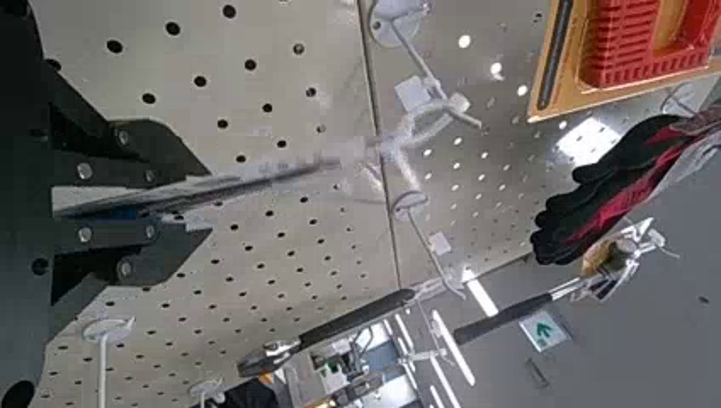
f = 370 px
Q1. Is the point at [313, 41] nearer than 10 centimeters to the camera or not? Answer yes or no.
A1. No.

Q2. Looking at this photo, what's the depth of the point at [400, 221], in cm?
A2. 36.5 centimeters.

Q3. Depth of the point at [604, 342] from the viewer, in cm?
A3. 210.8 centimeters.

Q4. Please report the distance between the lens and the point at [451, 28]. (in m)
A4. 0.239 meters.

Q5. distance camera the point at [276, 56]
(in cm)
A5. 21.0 centimeters.

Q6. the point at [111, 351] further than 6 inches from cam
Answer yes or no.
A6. Yes.

